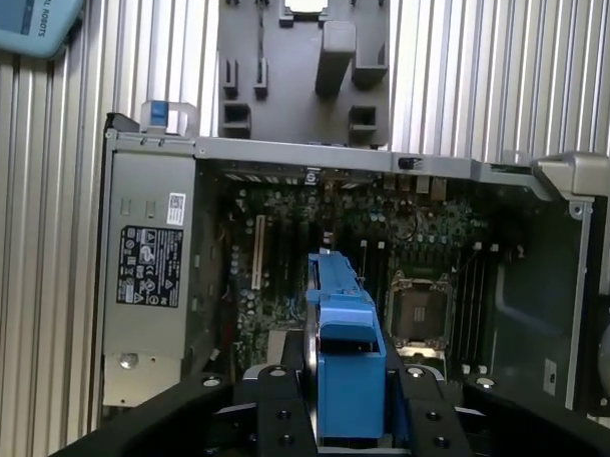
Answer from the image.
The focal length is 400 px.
Operator: Does the camera see pixel column 577, row 347 from a shorter distance than the motherboard at column 318, row 236?
Robot: Yes
Operator: Does the camera see pixel column 5, row 247 from a shorter distance than pixel column 407, row 377?
Robot: No
Operator: Does the camera see pixel column 382, row 215 from a shorter distance than pixel column 176, row 395?
Robot: No
